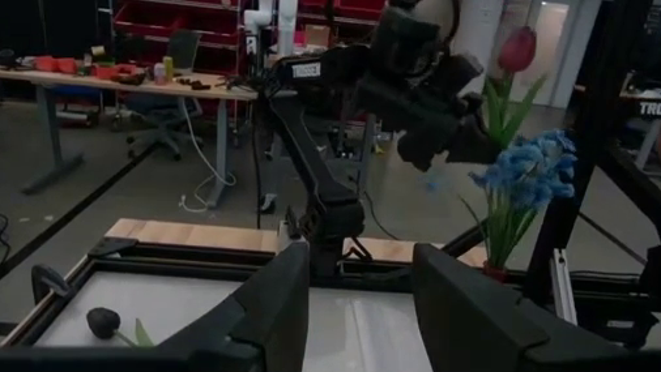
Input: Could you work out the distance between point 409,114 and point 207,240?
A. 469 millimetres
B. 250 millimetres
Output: A. 469 millimetres
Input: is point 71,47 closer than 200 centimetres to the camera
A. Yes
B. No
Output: B. No
